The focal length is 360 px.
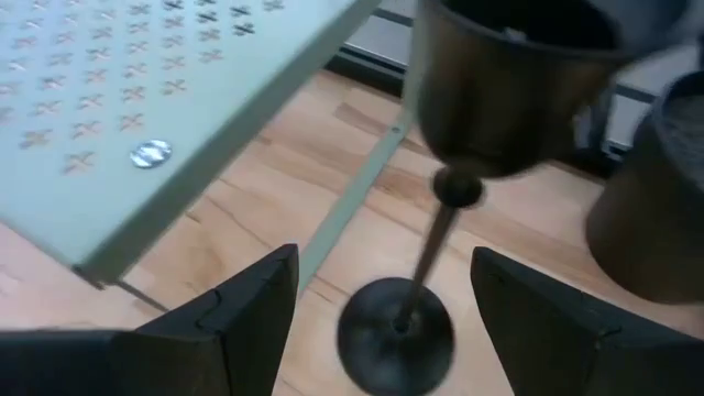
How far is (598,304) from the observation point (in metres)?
0.070

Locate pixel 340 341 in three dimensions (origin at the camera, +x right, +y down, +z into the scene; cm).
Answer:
(-0.6, 8.2, 20.6)

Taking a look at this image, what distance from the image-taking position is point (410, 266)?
0.232 meters

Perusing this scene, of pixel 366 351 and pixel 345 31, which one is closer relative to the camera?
pixel 345 31

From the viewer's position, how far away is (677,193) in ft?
0.527

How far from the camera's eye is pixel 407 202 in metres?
0.258

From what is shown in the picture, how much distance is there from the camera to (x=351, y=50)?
0.325 metres

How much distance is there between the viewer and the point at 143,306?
0.713 ft

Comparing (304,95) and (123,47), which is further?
(304,95)

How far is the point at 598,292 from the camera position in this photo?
224 millimetres

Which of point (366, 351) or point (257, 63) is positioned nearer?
point (257, 63)

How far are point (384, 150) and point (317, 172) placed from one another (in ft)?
0.184

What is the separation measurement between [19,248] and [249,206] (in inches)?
6.02

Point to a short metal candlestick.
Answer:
(432, 249)

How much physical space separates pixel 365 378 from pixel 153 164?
161mm

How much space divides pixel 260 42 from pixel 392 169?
174 mm

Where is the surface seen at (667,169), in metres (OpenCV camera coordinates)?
(0.145, -0.014, 0.162)

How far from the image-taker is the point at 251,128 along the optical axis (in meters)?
0.101
